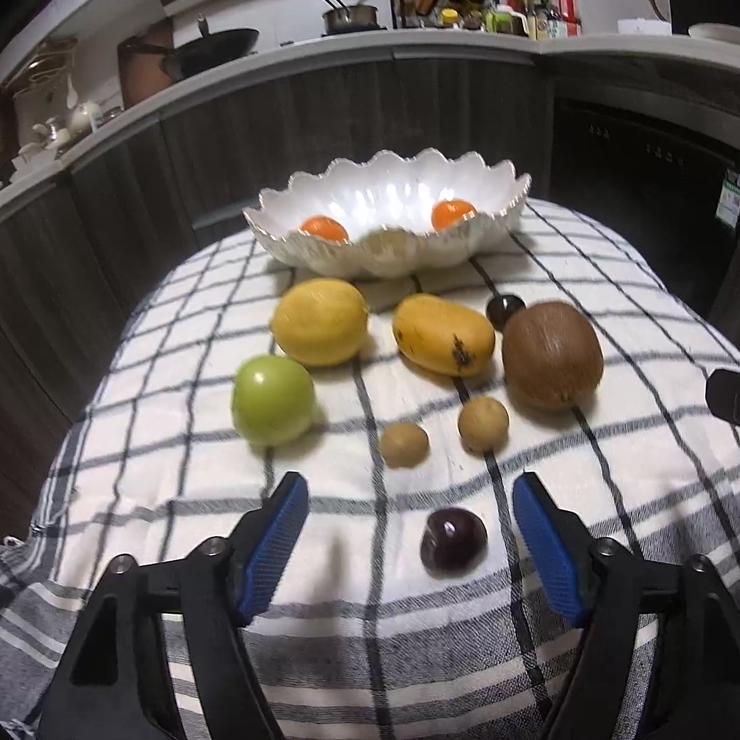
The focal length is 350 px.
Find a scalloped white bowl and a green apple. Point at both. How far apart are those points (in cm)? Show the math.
Scalloped white bowl: at (383, 200), depth ≈ 40.8 cm
Green apple: at (272, 403), depth ≈ 15.8 cm
Gap across the image ≈ 25.0 cm
Depth gap = 40.8 − 15.8 = 25.0 cm
Total distance = √(gap across the image² + depth gap²) = √(25.0² + 25.0²) = 35.4 cm
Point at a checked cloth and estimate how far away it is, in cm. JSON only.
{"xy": [364, 646], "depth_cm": 10.8}
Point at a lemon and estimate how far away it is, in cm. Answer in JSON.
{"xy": [320, 318], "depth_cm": 19.2}
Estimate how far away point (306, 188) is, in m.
0.37
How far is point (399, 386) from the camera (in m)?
0.21
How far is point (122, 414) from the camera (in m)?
0.20
